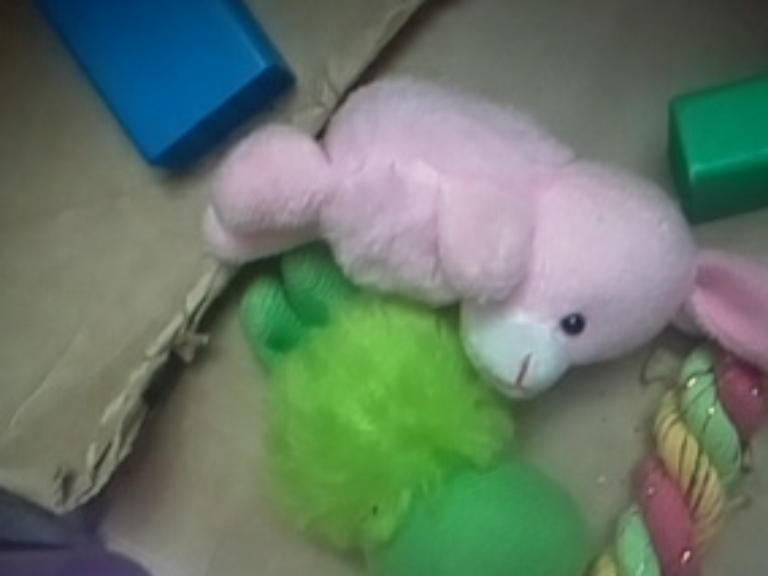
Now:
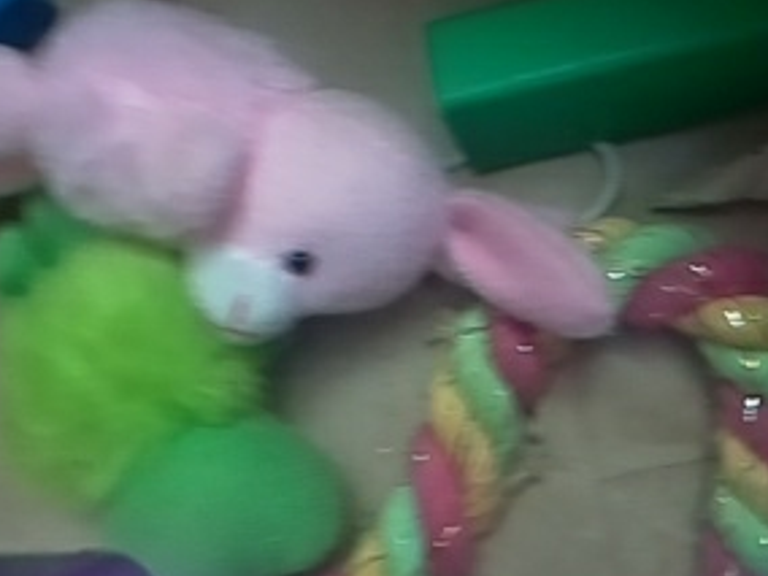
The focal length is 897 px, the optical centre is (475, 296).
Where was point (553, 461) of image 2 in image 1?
[761, 487]
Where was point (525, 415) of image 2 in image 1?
[743, 447]
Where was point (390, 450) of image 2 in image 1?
[609, 479]
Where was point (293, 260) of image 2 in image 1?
[570, 323]
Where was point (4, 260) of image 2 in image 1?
[267, 317]
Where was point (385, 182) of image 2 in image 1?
[652, 250]
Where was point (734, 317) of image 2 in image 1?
out of view
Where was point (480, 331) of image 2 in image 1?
[707, 373]
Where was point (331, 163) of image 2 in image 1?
[607, 235]
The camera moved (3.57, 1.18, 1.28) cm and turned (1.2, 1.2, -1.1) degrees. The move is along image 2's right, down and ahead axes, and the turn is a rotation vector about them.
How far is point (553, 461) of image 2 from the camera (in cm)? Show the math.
Match in image 1: (761, 487)
Lens distortion: small
With the camera's turn undone = (761, 487) rotated by (-1.2, -1.2, 1.1) degrees = (738, 511)
Shift in x = 738 - 553 = 185 px
Pixels from centre = 738 - 475 = 263 px
Depth = (focal length * move right - pixels from centre * move ahead) / shift = (897 * 3.57 - 263 * 1.28) / 185 = (3202.29 - 336.64) / 185 = 2865.65 / 185 = 15.5 cm
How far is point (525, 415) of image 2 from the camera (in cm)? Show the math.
Match in image 1: (743, 447)
Lens distortion: small
With the camera's turn undone = (743, 447) rotated by (-1.2, -1.2, 1.1) degrees = (721, 470)
Shift in x = 721 - 525 = 196 px
Pixels from centre = 721 - 475 = 246 px
Depth = (focal length * move right - pixels from centre * move ahead) / shift = (897 * 3.57 - 246 * 1.28) / 196 = (3202.29 - 314.88) / 196 = 2887.41 / 196 = 14.7 cm
